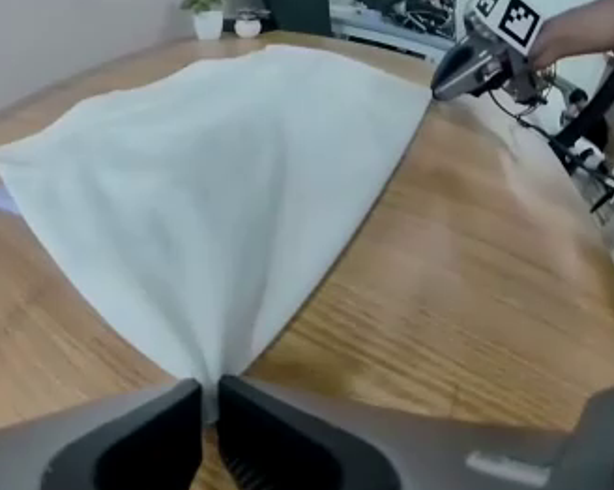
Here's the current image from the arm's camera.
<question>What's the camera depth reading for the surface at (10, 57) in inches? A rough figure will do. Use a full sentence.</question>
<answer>The camera is separated from the surface at (10, 57) by 9 inches.</answer>
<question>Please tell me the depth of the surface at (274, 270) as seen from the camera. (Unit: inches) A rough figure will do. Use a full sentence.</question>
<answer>The camera sees the surface at (274, 270) at a depth of 6 inches.</answer>
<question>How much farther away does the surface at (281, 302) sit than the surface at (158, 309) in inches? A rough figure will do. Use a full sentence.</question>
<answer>The surface at (281, 302) is more remote from the camera than the surface at (158, 309) by 1 inch.</answer>
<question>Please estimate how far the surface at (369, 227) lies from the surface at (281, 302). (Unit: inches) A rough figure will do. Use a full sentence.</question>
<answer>A straight line from the surface at (369, 227) to the surface at (281, 302) would be 3 inches long.</answer>
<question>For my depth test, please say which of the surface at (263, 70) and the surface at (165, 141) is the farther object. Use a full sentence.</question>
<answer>In this photo, of the surface at (263, 70) and the surface at (165, 141), the more distant one is the surface at (263, 70).</answer>
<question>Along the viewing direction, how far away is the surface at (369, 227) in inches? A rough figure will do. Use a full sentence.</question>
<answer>The surface at (369, 227) lies at roughly 7 inches from the camera.</answer>
